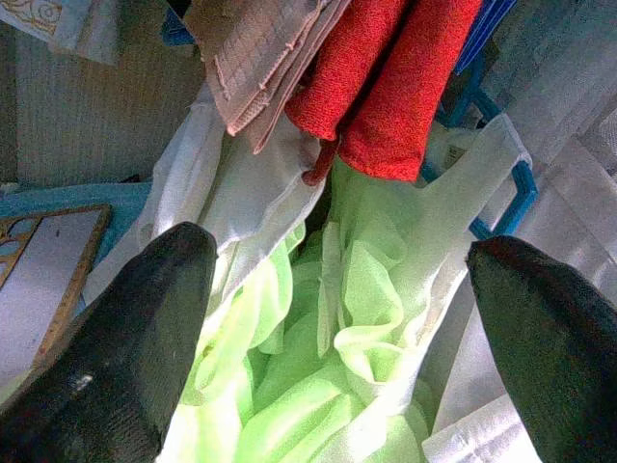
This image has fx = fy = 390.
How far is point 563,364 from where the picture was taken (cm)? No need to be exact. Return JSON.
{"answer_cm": 7}
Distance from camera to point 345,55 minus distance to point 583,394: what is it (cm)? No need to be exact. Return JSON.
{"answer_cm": 9}
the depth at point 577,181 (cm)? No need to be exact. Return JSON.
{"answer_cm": 25}
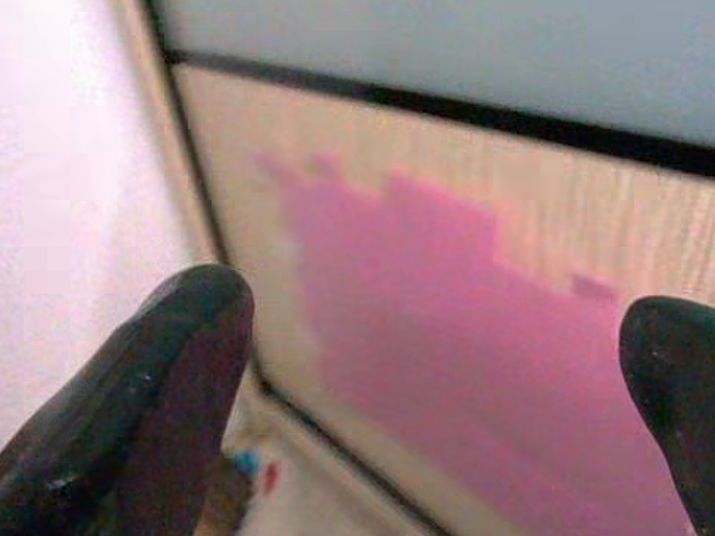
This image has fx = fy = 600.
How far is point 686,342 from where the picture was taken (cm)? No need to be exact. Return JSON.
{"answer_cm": 8}
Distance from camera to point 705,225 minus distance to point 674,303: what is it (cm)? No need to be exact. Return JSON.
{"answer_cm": 25}
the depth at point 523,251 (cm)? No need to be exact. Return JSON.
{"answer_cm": 47}
